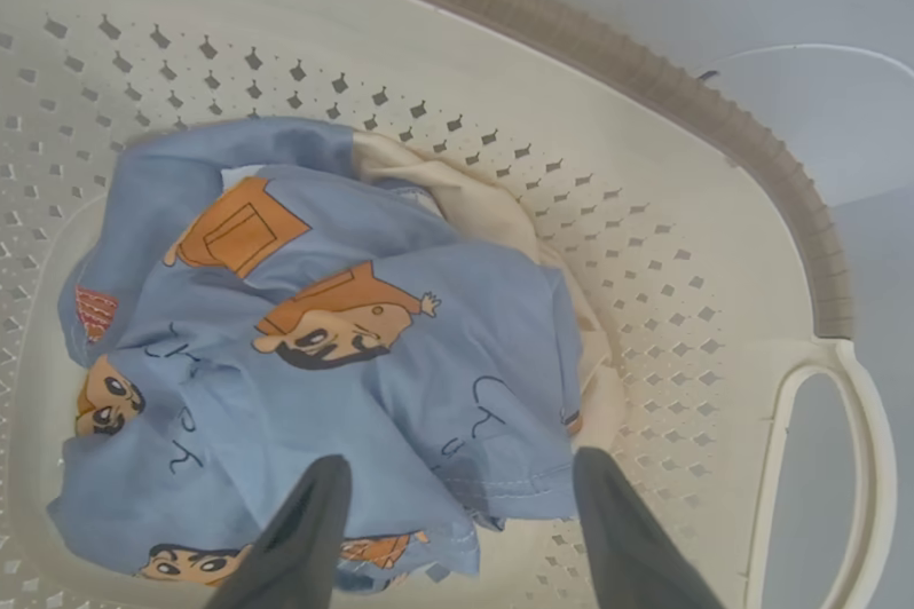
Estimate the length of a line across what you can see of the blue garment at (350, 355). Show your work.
Real size: about 18.1 cm
Edges: (67, 343), (576, 365)
Apparent size = sqrt((576 - 67)^2 + (365 - 343)^2) = 509 px
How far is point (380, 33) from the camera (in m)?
0.144
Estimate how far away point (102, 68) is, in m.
0.152
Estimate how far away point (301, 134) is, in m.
0.182
